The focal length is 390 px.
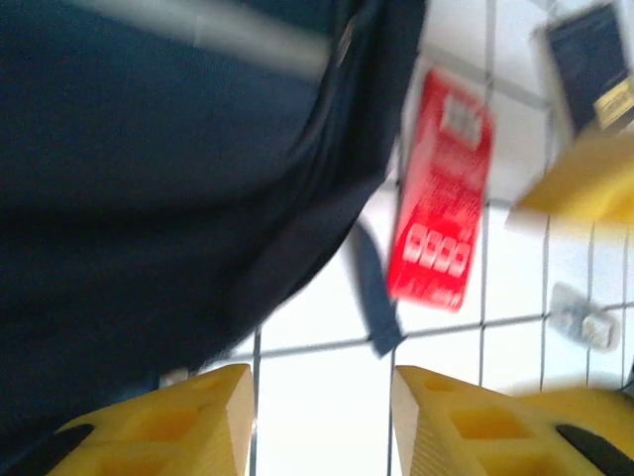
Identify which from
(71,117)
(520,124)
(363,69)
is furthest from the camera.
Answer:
(520,124)

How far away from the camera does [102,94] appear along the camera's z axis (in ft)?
0.533

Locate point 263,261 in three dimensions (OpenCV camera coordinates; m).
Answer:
(-0.027, 0.011, 0.201)

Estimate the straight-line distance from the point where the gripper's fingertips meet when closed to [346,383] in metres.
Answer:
0.155

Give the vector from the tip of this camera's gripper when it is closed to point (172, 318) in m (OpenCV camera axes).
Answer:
(-0.067, 0.002, 0.085)

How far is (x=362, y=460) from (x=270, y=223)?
161mm

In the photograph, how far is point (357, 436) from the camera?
242 millimetres

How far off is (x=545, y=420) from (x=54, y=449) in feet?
0.256

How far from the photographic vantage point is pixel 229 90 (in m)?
0.194

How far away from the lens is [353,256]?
240 millimetres

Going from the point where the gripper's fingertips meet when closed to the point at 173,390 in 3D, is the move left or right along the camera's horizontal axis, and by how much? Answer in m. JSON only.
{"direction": "left", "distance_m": 0.029}

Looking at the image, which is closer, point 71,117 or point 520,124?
point 71,117

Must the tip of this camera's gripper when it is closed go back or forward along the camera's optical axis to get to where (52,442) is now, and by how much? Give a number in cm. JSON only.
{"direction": "back", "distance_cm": 3.5}

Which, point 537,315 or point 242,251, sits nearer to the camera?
point 242,251

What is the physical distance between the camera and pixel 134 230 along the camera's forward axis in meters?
0.171

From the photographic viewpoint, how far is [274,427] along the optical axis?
0.211 metres

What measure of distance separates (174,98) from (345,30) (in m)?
0.117

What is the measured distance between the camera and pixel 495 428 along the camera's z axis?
7.2cm

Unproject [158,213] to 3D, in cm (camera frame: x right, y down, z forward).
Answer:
(-7.1, -1.2, 17.6)

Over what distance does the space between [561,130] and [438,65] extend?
0.182m

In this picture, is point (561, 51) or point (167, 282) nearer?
point (167, 282)

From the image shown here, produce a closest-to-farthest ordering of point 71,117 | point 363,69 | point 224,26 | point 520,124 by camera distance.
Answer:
1. point 71,117
2. point 224,26
3. point 363,69
4. point 520,124

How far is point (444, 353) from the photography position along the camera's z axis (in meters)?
0.289

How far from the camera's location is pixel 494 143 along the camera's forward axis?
12.77 inches

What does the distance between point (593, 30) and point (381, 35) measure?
0.322 meters

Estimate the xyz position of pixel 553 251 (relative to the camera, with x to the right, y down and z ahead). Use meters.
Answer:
(0.233, 0.011, 0.380)

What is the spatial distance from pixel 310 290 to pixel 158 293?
0.272ft
